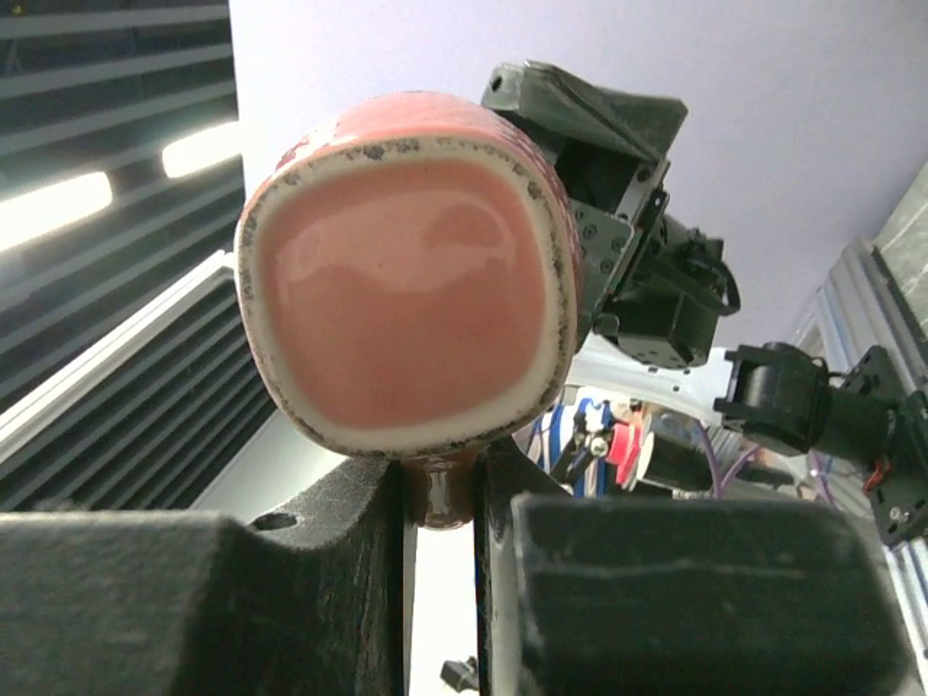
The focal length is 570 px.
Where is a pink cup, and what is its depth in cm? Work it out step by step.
Pixel: (408, 274)
Edges: (240, 301), (576, 249)
Size in pixels = sqrt((576 - 240)**2 + (301 - 249)**2) = 340 px
Actual size ~ 4.4 cm
Distance from the camera = focal length * actual size / size in pixels = 570 * 4.4 / 340 = 7.4 cm
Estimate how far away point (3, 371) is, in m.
2.497
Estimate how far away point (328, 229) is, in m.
0.070
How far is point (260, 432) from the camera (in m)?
3.827
